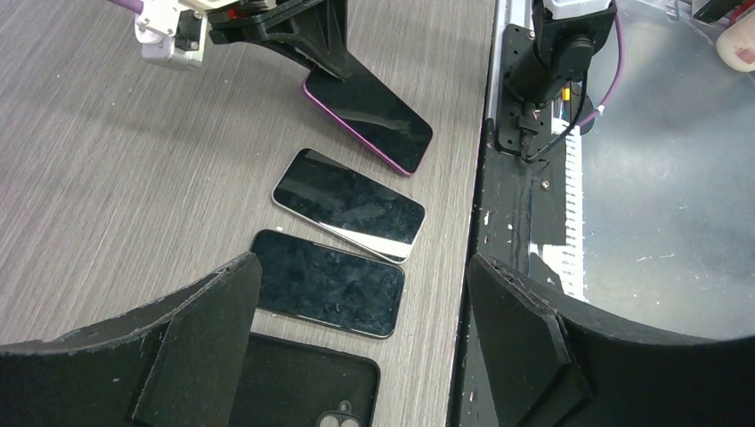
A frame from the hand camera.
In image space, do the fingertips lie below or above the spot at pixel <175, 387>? Above
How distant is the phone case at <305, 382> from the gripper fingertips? Approximately 8.9 inches
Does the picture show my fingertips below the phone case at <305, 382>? No
